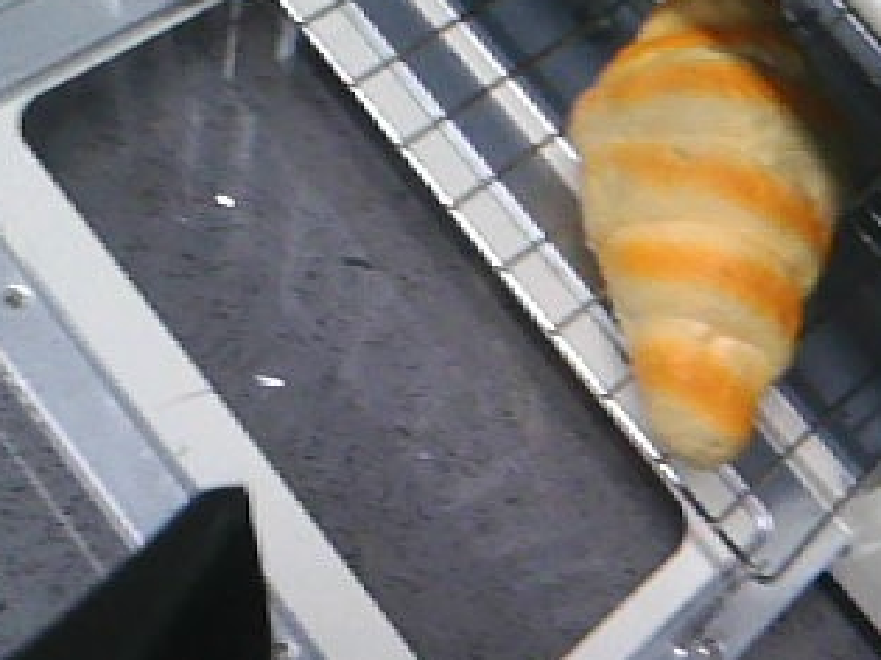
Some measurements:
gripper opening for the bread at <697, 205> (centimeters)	7.1
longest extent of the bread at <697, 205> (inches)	4.4
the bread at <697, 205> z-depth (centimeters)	35.8
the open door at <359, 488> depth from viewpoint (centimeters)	41.5
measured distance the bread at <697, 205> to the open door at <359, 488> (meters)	0.143
